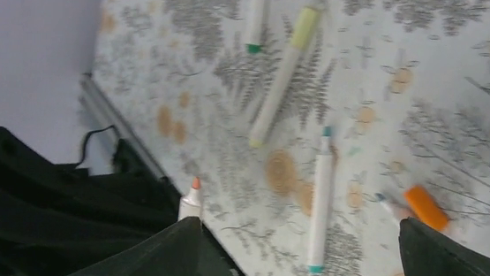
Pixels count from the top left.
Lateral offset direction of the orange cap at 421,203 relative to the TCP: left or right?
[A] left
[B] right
[B]
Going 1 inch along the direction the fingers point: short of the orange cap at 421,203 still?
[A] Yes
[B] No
[A]
